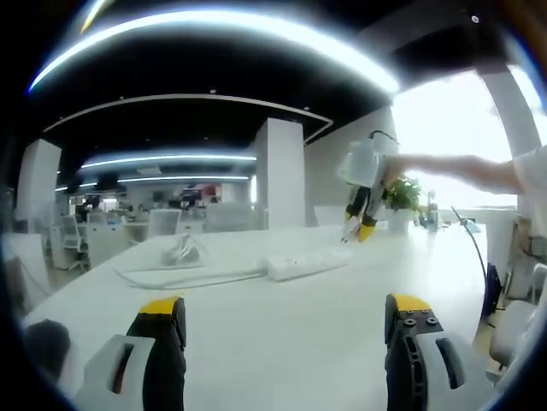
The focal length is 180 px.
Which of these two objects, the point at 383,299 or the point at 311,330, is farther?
the point at 383,299

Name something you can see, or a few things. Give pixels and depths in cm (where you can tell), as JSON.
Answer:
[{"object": "long white desk", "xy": [282, 334], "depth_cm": 15.5}, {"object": "bright window wall", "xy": [453, 128]}, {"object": "potted plant", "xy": [402, 195], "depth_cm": 82.3}]

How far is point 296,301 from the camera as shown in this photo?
0.225 metres

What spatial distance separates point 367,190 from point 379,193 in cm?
4.4

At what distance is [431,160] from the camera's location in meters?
0.255

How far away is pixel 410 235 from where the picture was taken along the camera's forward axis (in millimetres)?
619

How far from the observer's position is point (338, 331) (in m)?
0.152

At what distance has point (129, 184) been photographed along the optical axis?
11.602 feet

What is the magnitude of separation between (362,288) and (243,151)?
14.082ft

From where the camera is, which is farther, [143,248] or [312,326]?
[143,248]

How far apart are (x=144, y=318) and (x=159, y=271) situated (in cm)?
27.5

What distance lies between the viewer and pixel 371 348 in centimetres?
11.6

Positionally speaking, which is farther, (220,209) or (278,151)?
(278,151)

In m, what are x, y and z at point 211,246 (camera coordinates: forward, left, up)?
(0.549, 0.219, -0.112)

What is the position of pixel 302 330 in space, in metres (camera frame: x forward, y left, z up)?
(0.161, -0.025, -0.125)

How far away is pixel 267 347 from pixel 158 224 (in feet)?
5.933

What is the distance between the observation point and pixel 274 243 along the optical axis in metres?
0.596

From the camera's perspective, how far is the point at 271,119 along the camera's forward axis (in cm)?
301.7
